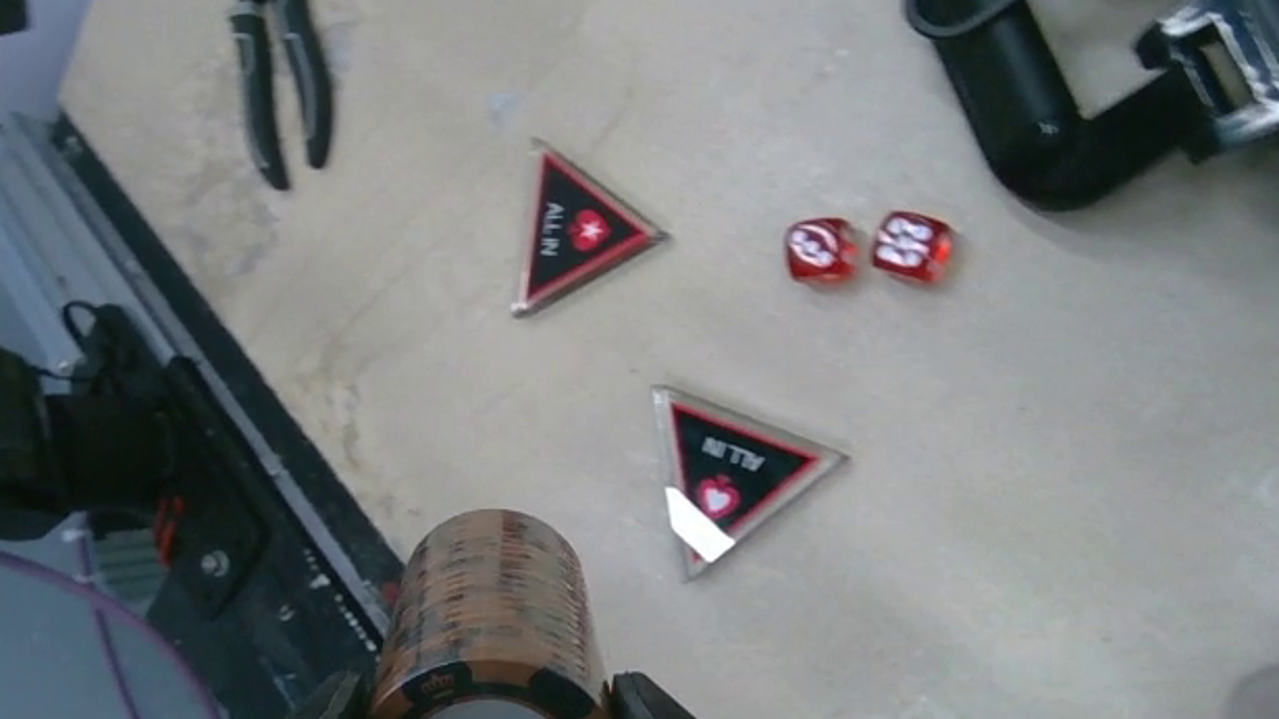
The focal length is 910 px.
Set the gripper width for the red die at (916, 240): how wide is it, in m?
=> 0.02 metres
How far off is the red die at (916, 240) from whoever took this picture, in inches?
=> 10 inches
